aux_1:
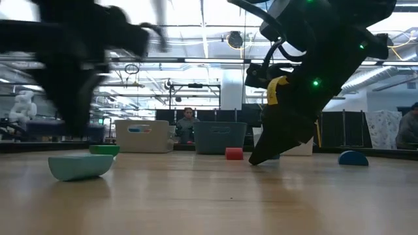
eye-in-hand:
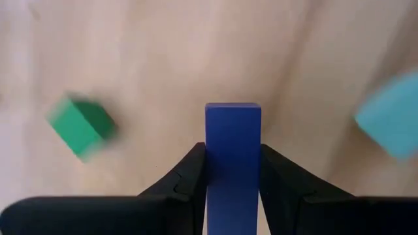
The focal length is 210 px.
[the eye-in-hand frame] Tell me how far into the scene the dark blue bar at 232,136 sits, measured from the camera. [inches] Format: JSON {"answer_in": 4}
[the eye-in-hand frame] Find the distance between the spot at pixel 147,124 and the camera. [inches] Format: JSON {"answer_in": 6}
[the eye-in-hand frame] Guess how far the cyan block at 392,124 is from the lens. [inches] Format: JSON {"answer_in": 4}
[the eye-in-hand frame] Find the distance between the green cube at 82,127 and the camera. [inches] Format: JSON {"answer_in": 6}
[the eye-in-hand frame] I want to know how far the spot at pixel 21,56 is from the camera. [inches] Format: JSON {"answer_in": 7}
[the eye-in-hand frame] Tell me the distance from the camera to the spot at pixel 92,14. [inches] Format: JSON {"answer_in": 6}
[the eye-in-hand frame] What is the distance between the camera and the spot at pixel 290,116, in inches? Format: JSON {"answer_in": 5}
